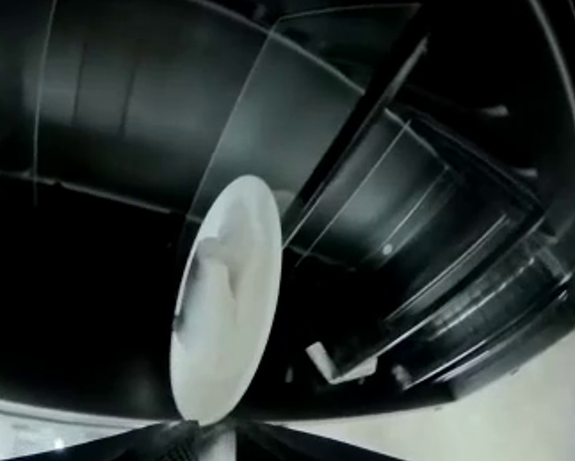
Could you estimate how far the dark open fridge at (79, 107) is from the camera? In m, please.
0.253 metres from the camera.
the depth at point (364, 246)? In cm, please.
Somewhere near 53.7 centimetres.
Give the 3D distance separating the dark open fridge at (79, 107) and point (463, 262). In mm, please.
About 602 millimetres, straight-line.
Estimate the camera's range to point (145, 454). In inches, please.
It's roughly 2.1 inches from the lens.
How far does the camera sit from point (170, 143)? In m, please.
The camera is 0.320 metres from point (170, 143).
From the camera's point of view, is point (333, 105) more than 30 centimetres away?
Yes
